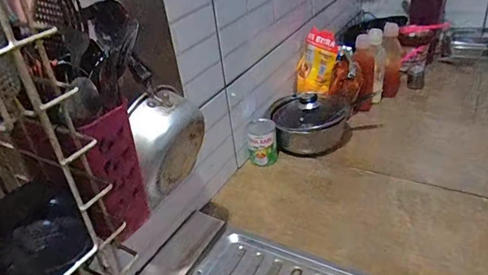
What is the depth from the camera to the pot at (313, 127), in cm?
111.4
